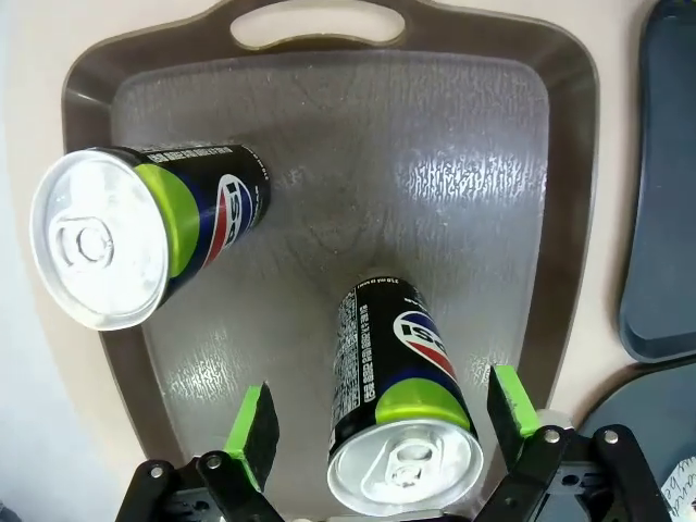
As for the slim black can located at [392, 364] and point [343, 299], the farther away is point [343, 299].
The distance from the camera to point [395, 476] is 117 millimetres.
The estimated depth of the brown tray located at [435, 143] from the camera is 192 millimetres.
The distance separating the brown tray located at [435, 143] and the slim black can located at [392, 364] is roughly 117 millimetres.
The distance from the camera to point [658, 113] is 177 millimetres.
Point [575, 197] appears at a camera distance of 186 millimetres.
